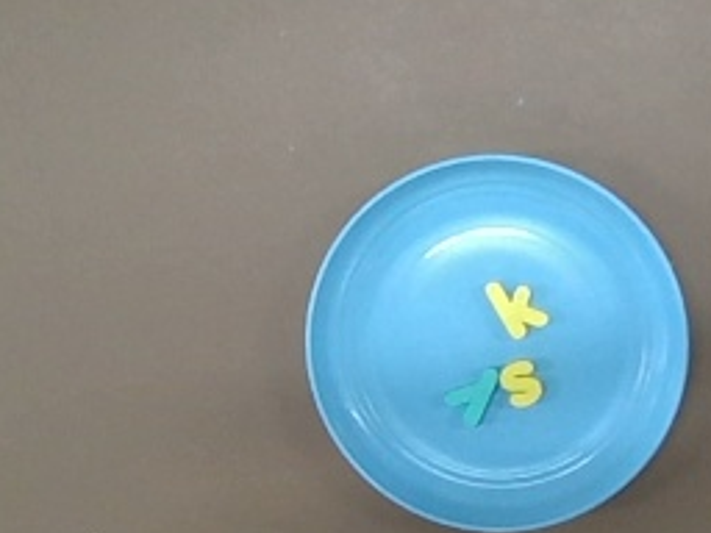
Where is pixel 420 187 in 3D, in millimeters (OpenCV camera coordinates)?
(34, -41, 558)

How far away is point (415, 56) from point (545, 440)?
21.5cm

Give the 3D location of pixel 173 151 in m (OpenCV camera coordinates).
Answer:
(-0.098, -0.063, 0.599)

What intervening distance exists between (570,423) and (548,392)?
2.0cm

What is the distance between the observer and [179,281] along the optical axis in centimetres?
60.5

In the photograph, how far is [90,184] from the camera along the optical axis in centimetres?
60.9

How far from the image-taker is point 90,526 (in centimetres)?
62.6

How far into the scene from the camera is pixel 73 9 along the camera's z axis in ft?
1.975

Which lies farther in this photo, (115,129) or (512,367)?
(115,129)

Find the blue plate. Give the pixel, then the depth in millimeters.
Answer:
[387, 315], 576 millimeters

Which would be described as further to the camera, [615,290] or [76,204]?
[76,204]

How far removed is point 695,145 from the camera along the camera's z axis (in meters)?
0.549

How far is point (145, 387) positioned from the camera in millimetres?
614

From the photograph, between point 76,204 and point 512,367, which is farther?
point 76,204

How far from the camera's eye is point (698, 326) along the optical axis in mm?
557

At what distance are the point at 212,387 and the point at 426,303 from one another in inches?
5.13

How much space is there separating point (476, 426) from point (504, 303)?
68mm

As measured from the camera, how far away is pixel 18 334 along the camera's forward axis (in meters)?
0.624
